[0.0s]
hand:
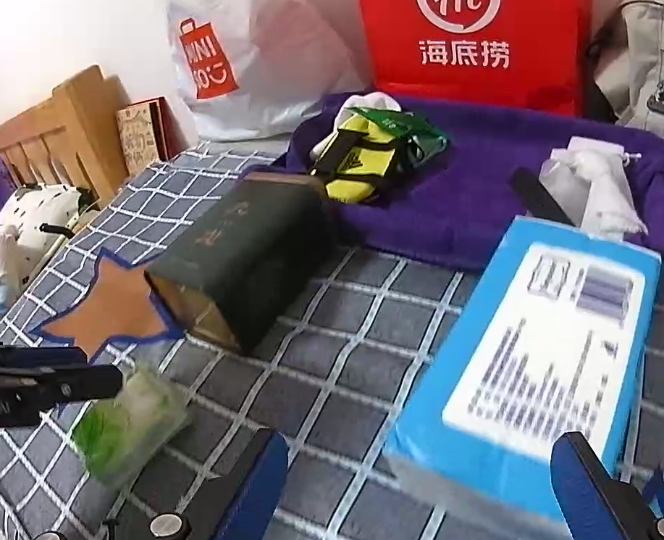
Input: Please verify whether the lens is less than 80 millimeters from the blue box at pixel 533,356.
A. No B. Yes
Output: A
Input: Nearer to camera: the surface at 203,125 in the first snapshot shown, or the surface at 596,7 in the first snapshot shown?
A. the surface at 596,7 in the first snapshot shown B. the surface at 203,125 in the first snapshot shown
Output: A
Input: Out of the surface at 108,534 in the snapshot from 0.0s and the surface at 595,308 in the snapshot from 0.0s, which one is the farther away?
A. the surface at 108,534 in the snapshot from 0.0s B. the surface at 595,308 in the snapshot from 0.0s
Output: A
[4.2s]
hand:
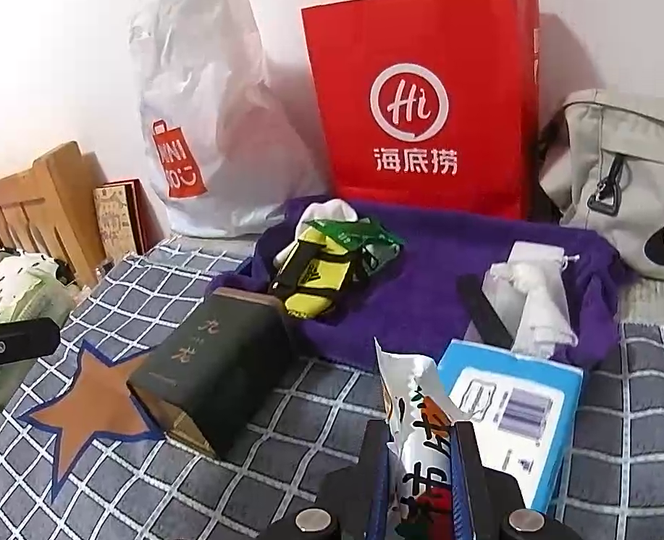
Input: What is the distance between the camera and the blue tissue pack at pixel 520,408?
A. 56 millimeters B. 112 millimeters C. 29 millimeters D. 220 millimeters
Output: D
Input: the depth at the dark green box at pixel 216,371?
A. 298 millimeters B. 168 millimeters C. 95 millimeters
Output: A
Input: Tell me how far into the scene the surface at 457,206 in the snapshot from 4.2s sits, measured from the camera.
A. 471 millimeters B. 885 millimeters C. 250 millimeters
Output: A
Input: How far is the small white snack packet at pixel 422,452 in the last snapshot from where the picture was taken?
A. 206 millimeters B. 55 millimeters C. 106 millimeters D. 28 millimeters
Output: C
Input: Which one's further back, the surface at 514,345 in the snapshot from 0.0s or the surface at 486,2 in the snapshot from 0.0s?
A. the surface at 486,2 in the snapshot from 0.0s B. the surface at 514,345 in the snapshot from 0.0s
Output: A
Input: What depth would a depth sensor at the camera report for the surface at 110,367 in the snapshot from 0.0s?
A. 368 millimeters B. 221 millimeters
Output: B
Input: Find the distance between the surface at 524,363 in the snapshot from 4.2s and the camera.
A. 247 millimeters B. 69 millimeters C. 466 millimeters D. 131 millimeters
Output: A
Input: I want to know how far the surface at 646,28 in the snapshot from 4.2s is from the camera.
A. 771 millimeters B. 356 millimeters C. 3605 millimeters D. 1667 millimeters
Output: B
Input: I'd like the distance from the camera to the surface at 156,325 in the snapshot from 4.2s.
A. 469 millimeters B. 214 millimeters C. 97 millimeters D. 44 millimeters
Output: A
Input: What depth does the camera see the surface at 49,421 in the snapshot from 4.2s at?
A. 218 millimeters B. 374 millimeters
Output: B
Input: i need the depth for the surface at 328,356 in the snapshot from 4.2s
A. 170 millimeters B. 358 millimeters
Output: B
